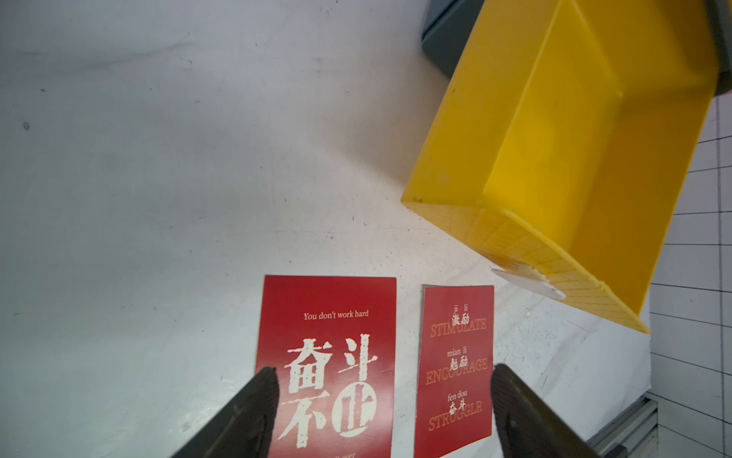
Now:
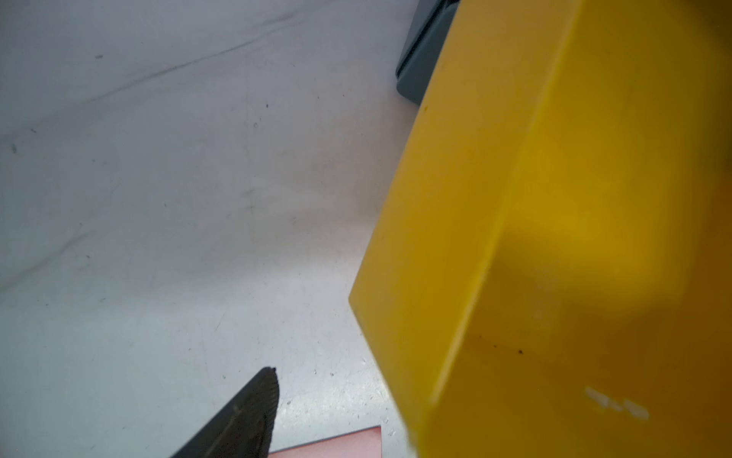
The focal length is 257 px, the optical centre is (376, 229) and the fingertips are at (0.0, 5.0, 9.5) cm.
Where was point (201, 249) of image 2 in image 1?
[278, 90]
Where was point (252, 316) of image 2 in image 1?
[311, 157]
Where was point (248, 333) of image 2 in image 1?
[307, 170]
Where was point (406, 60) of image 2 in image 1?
[430, 28]
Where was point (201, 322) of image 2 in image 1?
[272, 148]
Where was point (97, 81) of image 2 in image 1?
out of view
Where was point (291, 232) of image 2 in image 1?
[344, 102]
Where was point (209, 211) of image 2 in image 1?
[288, 63]
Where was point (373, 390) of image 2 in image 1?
[392, 248]
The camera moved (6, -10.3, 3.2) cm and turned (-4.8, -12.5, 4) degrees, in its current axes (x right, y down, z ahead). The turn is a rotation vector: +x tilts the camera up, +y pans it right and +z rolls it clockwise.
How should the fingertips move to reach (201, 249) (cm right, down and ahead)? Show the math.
Match in image 1: (278, 90)
Lens distortion: small
Corrected for the turn = (278, 90) rotated by (4.8, 12.5, -4) degrees = (325, 76)
Shift in y = 76 - 249 = -173 px
Pixels from centre = 76 - 229 = -153 px
Depth = (focal length * move down - pixels from centre * move ahead) / shift = (257 * (-10.3) - (-153) * 3.2) / (-173) = (-2647.1 - (-489.6)) / (-173) = -2157.5 / (-173) = 12.5 cm
Right of the camera = (x - centre x) * depth / focal length = (201 - 376) * 12.5 / 257 = -8.5 cm
Down from the camera = (y - centre y) * depth / focal length = (249 - 229) * 12.5 / 257 = 1.0 cm
Offset = (right, down, depth) - fingertips = (-8.5, 1.0, 12.5) - (0.0, 5.0, 9.5) = (-8.5, -4.0, 3.0) cm
Between the fingers? no
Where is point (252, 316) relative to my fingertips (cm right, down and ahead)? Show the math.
Match in image 1: (311, 157)
Lens distortion: small
Corrected for the turn = (311, 157) rotated by (4.8, 12.5, -4) degrees = (362, 139)
Shift in y = 139 - 316 = -177 px
Pixels from centre = 139 - 229 = -90 px
Depth = (focal length * move down - pixels from centre * move ahead) / shift = (257 * (-10.3) - (-90) * 3.2) / (-177) = (-2647.1 - (-288)) / (-177) = -2359.1 / (-177) = 13.3 cm
Right of the camera ≈ -6.5 cm
Down from the camera ≈ 4.2 cm
Offset = (right, down, depth) - fingertips = (-6.5, 4.2, 13.3) - (0.0, 5.0, 9.5) = (-6.5, -0.8, 3.8) cm
Between the fingers? no
